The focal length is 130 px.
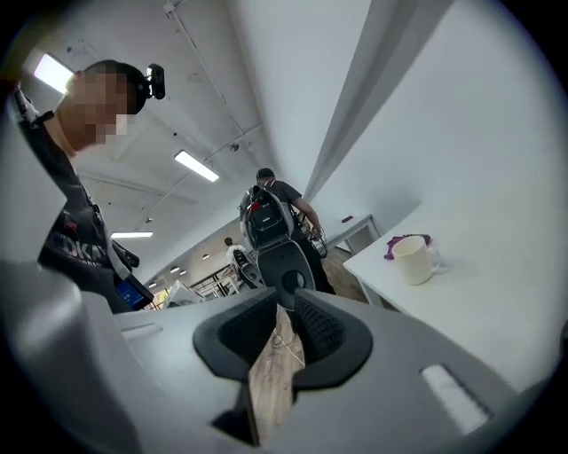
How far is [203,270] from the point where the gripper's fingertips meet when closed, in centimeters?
516.9

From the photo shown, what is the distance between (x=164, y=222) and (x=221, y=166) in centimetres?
270.1

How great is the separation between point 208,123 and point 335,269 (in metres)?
3.370

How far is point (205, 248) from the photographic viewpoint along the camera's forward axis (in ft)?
13.159

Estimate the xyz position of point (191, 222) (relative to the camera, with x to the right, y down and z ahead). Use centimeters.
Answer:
(-315.6, -4.1, 389.6)

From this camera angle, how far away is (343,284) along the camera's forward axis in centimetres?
163.4

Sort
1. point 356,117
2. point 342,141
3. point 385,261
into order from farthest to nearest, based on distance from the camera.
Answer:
point 342,141 > point 356,117 > point 385,261

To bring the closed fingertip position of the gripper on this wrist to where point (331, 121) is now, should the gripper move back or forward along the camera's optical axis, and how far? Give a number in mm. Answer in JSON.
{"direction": "forward", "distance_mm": 602}

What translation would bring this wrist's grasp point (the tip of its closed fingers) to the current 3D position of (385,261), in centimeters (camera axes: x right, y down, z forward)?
(35.1, 7.9, 28.8)

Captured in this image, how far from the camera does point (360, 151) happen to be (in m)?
0.818

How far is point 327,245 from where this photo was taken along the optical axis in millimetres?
1182

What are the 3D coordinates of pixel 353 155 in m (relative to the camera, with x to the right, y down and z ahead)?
(0.525, -0.531, 0.918)

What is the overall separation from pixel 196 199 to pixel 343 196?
4286 mm

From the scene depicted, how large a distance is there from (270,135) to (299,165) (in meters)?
1.118

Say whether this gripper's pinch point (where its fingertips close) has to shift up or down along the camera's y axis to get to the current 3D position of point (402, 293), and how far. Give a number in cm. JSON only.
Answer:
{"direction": "down", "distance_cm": 11.4}

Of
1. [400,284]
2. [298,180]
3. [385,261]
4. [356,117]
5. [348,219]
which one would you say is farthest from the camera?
[298,180]

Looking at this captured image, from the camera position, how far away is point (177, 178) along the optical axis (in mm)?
2600

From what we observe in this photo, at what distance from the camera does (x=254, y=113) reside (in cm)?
203.4

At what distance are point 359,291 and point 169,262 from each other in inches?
221.61

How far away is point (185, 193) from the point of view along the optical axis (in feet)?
10.710

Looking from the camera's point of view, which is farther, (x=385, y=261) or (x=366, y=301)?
(x=366, y=301)

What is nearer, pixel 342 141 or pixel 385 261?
pixel 385 261

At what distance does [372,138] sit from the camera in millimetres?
658

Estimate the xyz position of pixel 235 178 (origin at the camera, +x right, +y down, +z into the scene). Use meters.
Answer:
(-1.560, -1.374, 3.852)

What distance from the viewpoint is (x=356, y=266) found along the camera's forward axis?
0.490 m

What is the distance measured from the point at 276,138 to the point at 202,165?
4.725 ft

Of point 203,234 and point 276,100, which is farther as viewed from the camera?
point 203,234
